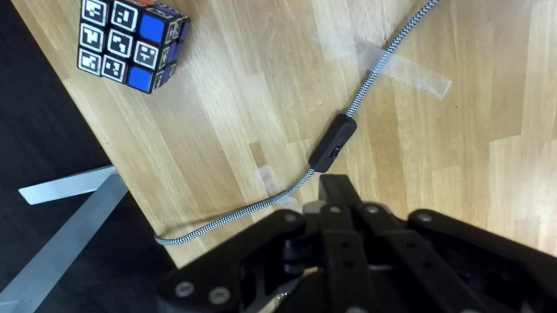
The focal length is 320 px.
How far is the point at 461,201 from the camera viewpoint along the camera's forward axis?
33.5cm

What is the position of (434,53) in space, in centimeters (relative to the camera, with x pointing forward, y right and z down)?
(26.1, 12.8, -8.6)

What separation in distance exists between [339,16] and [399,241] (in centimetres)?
20.4

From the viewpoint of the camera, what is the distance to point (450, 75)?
27.0cm

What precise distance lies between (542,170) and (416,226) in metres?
0.286

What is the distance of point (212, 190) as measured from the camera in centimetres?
33.5

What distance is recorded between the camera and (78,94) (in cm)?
29.3

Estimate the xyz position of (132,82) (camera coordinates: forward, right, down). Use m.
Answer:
(0.227, -0.104, -0.054)

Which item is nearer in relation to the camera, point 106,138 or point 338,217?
point 338,217

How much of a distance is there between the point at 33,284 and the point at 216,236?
58.6 centimetres

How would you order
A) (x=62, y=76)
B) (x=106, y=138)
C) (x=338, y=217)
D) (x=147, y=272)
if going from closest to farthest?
(x=338, y=217)
(x=62, y=76)
(x=106, y=138)
(x=147, y=272)

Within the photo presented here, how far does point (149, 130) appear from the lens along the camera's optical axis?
0.999 ft

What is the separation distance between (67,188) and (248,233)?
4.327 feet

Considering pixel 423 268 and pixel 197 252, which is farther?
pixel 197 252

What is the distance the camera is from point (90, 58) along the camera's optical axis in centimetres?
22.1

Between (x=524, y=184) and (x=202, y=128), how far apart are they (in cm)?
32.4

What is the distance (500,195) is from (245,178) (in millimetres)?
263

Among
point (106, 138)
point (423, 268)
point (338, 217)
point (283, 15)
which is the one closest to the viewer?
point (423, 268)

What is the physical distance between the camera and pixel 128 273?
1.423 metres

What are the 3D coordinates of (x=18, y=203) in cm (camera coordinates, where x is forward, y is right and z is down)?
(125.2, -101.5, 17.8)

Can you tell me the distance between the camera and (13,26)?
0.969 meters

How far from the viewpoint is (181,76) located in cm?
27.8
